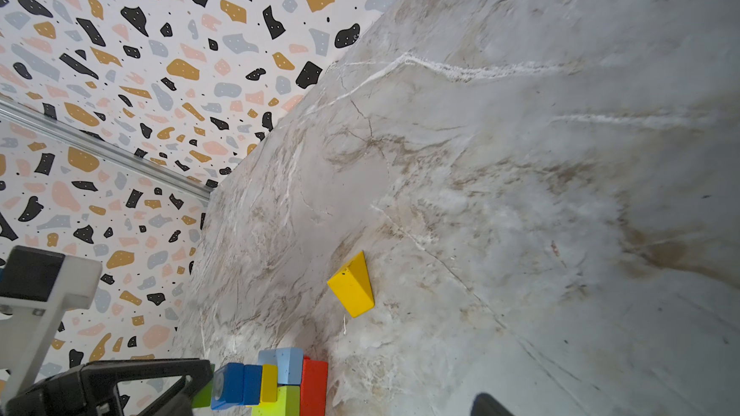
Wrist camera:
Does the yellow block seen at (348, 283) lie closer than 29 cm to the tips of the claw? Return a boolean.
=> true
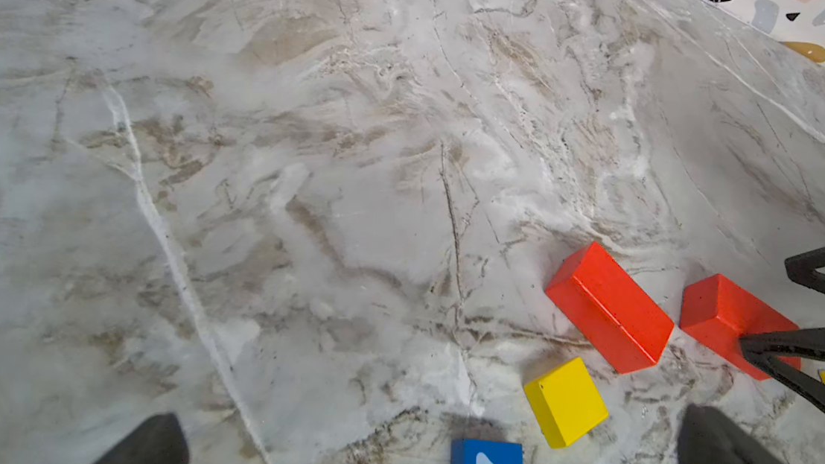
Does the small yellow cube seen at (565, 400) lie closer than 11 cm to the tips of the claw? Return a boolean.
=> false
